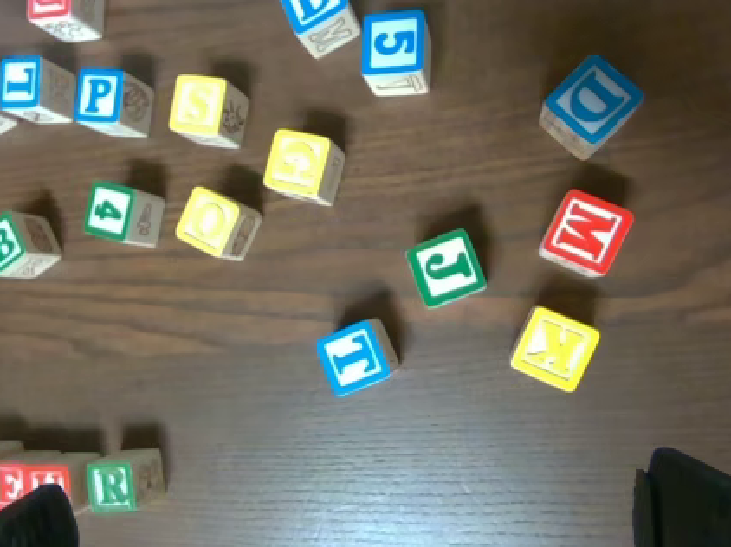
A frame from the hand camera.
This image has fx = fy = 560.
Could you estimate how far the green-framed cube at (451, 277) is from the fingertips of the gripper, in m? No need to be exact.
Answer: ~0.18 m.
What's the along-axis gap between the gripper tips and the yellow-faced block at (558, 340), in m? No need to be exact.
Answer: ~0.15 m.
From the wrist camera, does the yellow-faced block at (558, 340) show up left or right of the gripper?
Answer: Right.
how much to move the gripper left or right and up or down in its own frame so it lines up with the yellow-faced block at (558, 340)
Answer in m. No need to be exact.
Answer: Right by 0.10 m; down by 0.05 m.
